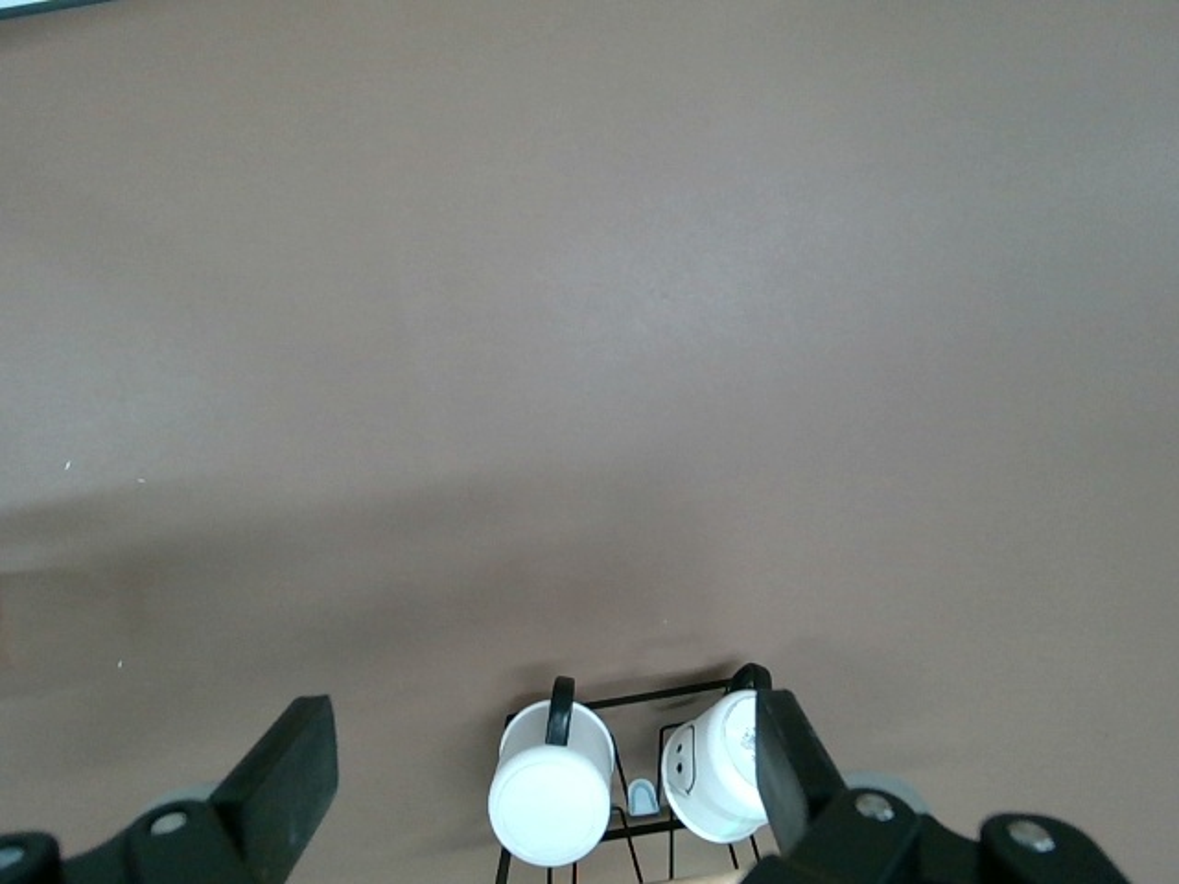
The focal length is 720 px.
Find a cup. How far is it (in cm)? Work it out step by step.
Pixel: (549, 787)
Opposite edges: (500, 760), (608, 784)
Size in the image = √((608 − 500)² + (784 − 760)²) = 111 px
Physical size ≈ 8.1 cm
Distance = focal length × physical size / size in the image = 720 × 8.1 / 111 = 52.5 cm
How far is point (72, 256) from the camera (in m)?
0.600
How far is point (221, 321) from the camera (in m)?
0.607
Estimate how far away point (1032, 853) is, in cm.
9.1
